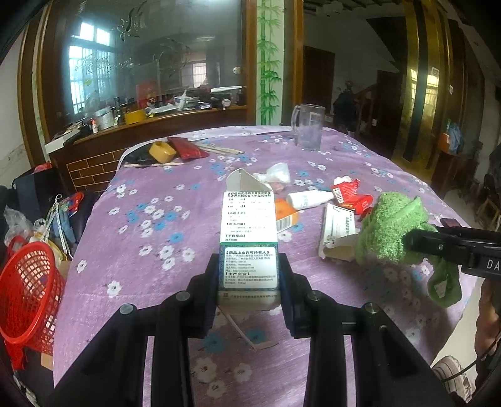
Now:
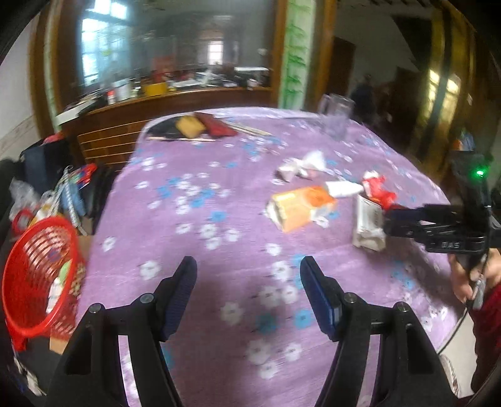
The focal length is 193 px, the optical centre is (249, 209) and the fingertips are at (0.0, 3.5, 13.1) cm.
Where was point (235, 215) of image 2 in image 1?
[192, 236]
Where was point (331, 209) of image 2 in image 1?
[294, 221]
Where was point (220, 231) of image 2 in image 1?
[176, 251]
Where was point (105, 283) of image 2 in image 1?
[77, 301]
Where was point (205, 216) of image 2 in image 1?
[165, 238]
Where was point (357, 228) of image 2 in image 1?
[323, 238]
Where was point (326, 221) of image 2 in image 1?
[289, 235]
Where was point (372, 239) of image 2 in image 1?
[340, 249]
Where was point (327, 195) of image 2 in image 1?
[289, 208]
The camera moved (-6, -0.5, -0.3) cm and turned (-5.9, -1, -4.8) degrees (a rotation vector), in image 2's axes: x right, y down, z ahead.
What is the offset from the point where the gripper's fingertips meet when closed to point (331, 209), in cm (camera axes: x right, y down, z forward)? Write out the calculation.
Same point in image 1: (294, 221)
Lens distortion: too large to triangulate
Depth by eye: about 29.8 cm
Right of the camera: about 13.5 cm
Down from the camera: about 0.0 cm
Offset = (right, down, depth) - fingertips = (13.5, 0.0, 29.8) - (0.0, 3.5, 13.1) = (13.5, -3.5, 16.7) cm
If I closed now, would that point be between the fingertips? no
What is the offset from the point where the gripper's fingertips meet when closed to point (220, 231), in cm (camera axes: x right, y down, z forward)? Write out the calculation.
Same point in image 1: (176, 251)
Lens distortion: too large to triangulate
Depth by eye: about 26.1 cm
Right of the camera = (x - centre x) * depth / focal length = (220 - 249) * 26.1 / 193 = -3.9 cm
Down from the camera = (y - centre y) * depth / focal length = (231 - 209) * 26.1 / 193 = 3.0 cm
Offset = (right, down, depth) - fingertips = (-3.9, 3.0, 26.1) - (0.0, 3.5, 13.1) = (-3.9, -0.5, 13.0) cm
If I closed now, would that point be between the fingertips? no
